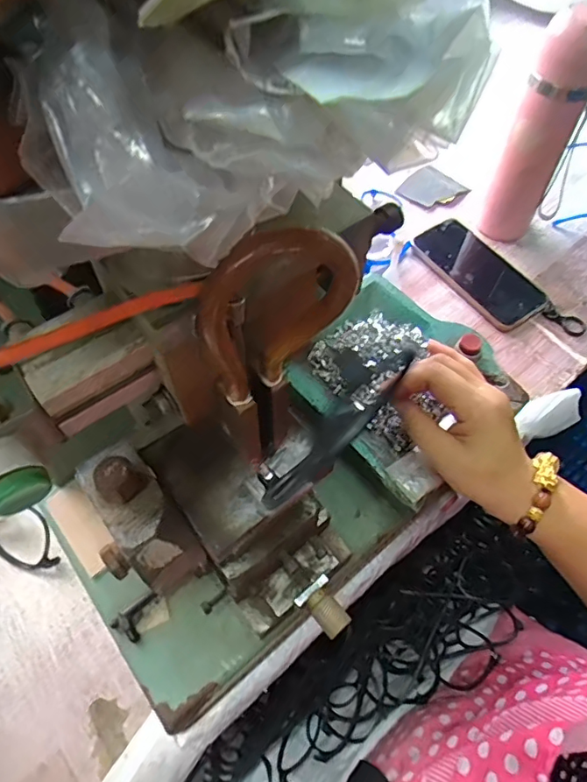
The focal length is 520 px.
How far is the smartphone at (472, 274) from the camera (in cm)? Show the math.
Opposite edges: (427, 229), (530, 318)
Actual size across the line of sight ≈ 15.8 cm
Size in pixels = √((530 − 427)² + (318 − 229)²) = 136 px
Depth = focal length × actual size ÷ size in pixels = 520 × 15.8 ÷ 136 = 60.4 cm
